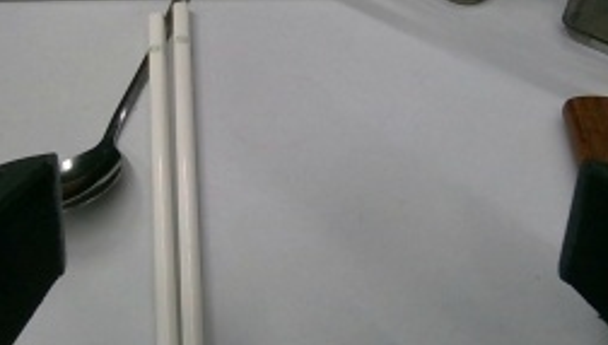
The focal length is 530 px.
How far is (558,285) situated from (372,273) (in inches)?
1.87

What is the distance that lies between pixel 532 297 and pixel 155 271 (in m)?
0.10

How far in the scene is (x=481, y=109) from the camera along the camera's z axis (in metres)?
0.19

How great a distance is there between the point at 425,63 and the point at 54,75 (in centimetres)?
16.2

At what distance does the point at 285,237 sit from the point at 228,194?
0.03 meters

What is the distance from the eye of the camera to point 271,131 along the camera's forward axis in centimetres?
19.1

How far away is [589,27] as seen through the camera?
0.656 feet

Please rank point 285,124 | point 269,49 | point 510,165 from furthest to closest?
point 269,49 → point 285,124 → point 510,165

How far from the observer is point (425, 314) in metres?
0.14

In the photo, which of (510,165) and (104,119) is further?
(104,119)

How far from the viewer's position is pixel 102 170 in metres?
0.17

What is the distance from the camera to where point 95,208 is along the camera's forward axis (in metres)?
0.18

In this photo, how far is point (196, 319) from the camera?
14.7 centimetres

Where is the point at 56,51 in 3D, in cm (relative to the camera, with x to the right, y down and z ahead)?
(-11.9, -5.8, 23.9)

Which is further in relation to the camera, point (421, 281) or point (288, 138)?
point (288, 138)

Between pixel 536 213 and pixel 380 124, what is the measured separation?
5.8cm

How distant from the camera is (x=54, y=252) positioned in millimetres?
82

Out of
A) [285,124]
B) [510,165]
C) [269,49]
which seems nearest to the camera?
[510,165]

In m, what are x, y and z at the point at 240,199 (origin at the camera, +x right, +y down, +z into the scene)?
(-0.021, 0.009, 0.173)

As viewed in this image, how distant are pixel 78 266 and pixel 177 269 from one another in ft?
0.11

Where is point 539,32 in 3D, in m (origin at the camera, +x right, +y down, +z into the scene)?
(0.092, -0.055, 0.211)

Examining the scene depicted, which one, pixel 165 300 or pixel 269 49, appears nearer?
pixel 165 300

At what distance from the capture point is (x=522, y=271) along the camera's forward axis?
14.8cm
